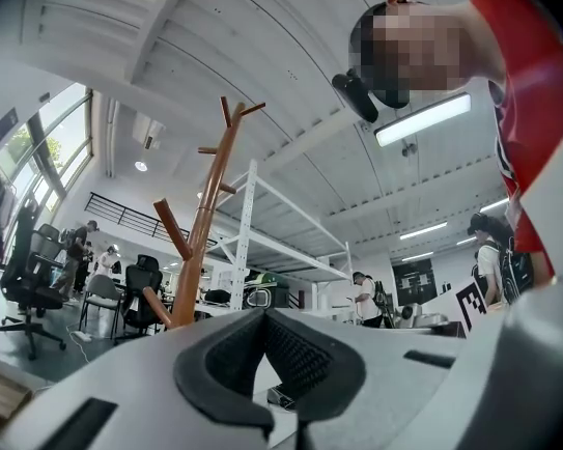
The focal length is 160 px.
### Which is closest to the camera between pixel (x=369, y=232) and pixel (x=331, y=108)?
pixel (x=331, y=108)

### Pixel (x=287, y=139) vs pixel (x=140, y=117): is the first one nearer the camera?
yes

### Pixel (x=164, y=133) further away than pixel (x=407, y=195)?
yes

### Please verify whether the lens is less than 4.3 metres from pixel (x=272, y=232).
yes

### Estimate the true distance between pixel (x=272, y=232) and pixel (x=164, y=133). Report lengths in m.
4.38 metres

